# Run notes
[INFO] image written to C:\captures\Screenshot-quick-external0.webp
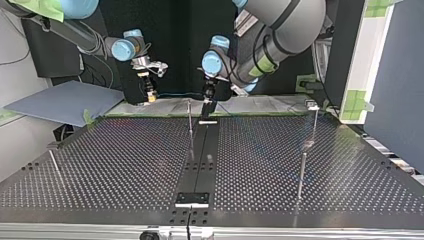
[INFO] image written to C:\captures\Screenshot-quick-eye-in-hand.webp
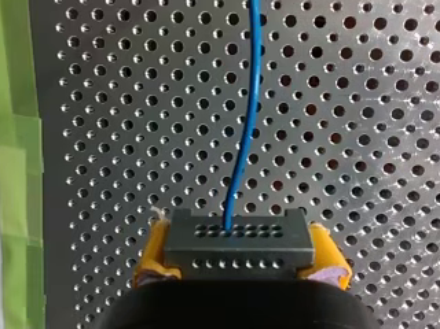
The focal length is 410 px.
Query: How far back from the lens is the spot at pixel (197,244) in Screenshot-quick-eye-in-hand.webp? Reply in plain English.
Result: Maybe 11.0 centimetres.
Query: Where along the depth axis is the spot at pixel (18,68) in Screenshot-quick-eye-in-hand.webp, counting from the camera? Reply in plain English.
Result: 33.2 centimetres or so.
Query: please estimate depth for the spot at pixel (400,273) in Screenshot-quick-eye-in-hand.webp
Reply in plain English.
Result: It's roughly 32.1 centimetres from the lens.
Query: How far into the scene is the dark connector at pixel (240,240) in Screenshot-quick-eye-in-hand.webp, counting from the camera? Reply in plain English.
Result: Its depth is about 11.1 centimetres.
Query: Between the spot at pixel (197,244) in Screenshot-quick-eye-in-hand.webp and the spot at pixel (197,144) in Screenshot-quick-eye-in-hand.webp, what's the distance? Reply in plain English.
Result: That's roughly 21.6 centimetres.
